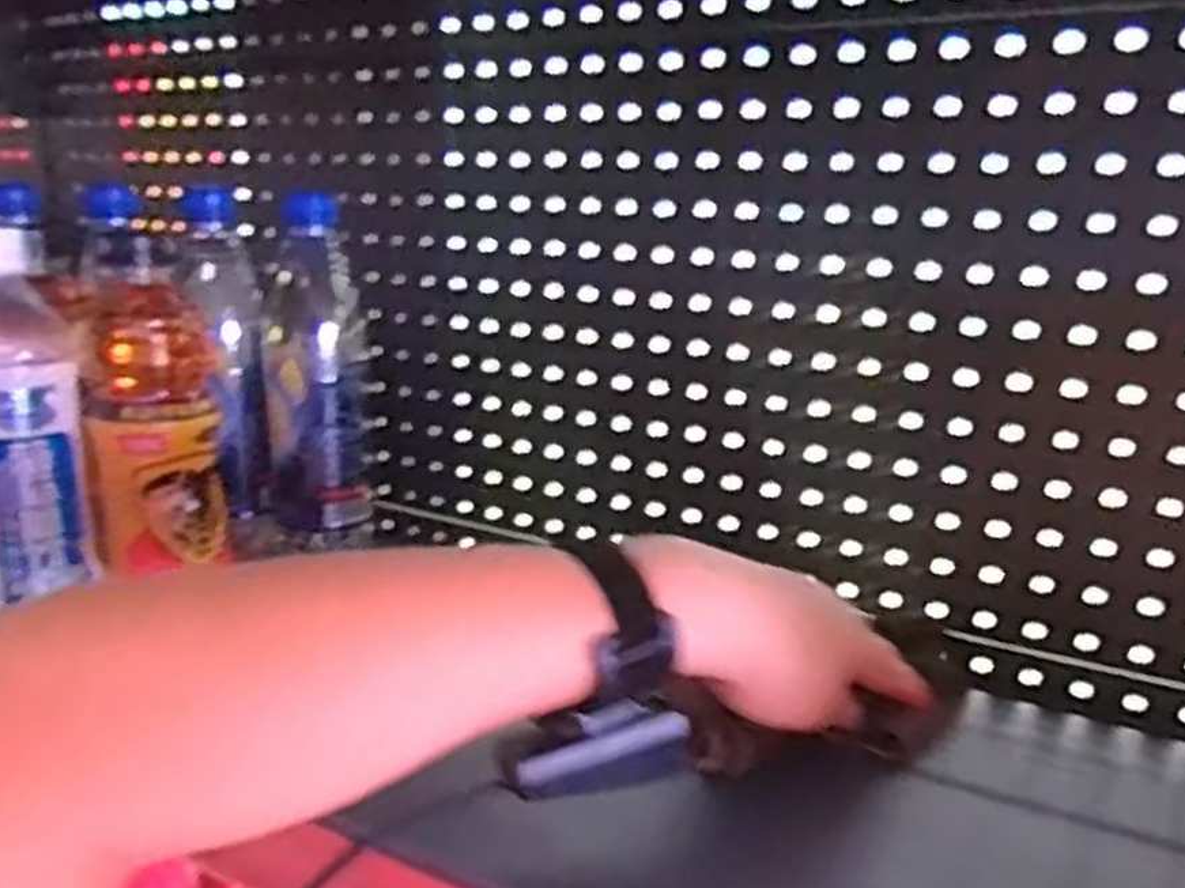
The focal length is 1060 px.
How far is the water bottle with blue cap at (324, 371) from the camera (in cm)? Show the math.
Opposite edges: (307, 192), (322, 548)
True span ≈ 22.3 cm
Apparent span = sqrt((322 - 307)^2 + (548 - 192)^2) = 356 px
Depth = focal length * true span / apparent span = 1060 * 22.3 / 356 = 66.4 cm
